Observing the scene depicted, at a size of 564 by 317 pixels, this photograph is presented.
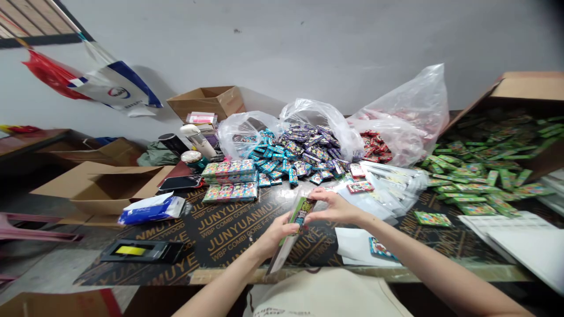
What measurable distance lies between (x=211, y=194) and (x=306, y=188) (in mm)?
366

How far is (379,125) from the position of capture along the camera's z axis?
0.559 metres

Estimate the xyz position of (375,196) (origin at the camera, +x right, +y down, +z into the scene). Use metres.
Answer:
(0.331, 0.187, 0.504)

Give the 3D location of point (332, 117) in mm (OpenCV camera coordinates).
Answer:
(211, -236, 622)

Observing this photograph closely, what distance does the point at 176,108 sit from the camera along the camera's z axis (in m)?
0.727

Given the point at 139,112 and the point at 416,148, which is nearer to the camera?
the point at 416,148

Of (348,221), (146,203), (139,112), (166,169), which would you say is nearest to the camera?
(348,221)

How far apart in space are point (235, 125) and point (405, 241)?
68.4cm

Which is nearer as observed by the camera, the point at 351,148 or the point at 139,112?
the point at 351,148

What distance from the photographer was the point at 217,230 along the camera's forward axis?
441 mm

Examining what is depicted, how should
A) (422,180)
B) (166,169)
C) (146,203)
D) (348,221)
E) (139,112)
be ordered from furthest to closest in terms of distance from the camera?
(139,112) → (166,169) → (422,180) → (146,203) → (348,221)

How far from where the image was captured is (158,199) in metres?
0.465

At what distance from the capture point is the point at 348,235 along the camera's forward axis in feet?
1.304

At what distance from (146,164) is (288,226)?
1.640 m

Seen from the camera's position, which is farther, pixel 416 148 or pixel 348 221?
pixel 416 148

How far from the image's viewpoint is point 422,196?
1.703ft

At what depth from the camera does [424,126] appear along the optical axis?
0.638m

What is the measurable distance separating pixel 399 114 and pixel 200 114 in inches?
41.80

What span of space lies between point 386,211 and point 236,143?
0.642 metres

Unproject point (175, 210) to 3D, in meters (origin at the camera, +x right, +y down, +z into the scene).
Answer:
(-0.382, 0.244, 0.483)

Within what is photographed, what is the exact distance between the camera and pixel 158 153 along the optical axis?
1.265 meters

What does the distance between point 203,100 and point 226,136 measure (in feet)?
1.093

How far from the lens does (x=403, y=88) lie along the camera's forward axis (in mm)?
651
